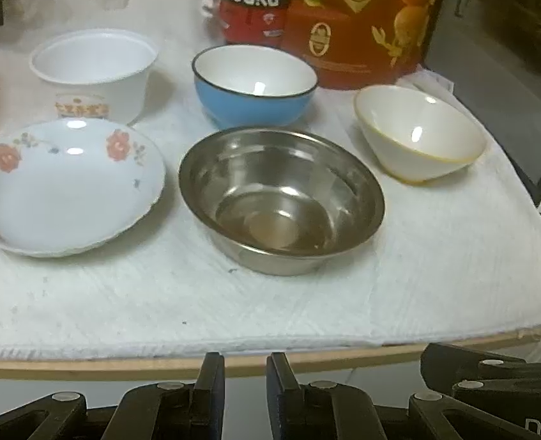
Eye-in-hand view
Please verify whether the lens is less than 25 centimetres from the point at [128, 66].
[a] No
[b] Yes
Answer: [a] No
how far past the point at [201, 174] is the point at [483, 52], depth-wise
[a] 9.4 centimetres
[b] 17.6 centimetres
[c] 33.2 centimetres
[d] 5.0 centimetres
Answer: [b] 17.6 centimetres
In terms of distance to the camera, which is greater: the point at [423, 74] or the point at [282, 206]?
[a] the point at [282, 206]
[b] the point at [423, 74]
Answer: [b] the point at [423, 74]
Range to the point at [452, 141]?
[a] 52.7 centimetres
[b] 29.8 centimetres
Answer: [a] 52.7 centimetres
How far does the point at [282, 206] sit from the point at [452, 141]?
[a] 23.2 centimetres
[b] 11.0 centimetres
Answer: [a] 23.2 centimetres
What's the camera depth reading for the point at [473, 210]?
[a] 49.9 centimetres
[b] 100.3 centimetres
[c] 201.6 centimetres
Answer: [a] 49.9 centimetres
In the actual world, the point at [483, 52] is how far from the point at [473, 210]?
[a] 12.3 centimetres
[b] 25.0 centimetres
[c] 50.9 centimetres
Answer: [b] 25.0 centimetres
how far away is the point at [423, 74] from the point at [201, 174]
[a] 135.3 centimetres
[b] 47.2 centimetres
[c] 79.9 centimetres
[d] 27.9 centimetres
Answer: [b] 47.2 centimetres
